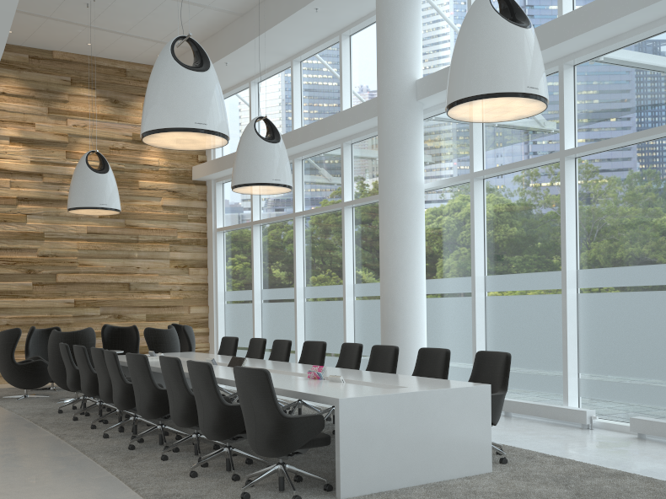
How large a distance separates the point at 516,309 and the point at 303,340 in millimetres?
5382

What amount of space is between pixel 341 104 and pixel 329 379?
7405 millimetres

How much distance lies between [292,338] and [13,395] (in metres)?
5.08

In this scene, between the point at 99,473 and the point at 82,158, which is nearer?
the point at 99,473

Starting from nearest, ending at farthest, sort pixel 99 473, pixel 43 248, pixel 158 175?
pixel 99 473
pixel 43 248
pixel 158 175

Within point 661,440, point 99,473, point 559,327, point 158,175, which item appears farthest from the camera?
point 158,175

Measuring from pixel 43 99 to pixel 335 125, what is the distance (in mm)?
6634

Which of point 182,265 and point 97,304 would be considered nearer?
point 97,304

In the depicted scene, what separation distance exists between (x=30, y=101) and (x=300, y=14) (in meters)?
6.24

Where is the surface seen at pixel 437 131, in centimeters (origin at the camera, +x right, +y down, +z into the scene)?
(154, -173, 1117)

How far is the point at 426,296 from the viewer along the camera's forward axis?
11241 millimetres

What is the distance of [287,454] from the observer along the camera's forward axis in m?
5.29

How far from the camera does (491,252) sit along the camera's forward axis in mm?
10122

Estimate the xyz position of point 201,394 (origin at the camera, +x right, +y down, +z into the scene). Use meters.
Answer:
(-1.08, 1.19, 6.09)

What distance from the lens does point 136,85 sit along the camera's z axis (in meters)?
16.3

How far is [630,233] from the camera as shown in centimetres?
822

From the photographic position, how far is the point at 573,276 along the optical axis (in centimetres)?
882

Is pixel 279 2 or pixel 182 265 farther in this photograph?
pixel 182 265

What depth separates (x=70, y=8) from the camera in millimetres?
13469

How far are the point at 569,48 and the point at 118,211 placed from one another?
306 inches

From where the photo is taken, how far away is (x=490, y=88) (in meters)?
6.22

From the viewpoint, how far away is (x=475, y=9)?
651cm

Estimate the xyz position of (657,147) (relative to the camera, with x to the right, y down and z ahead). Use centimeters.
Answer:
(341, -107, 798)
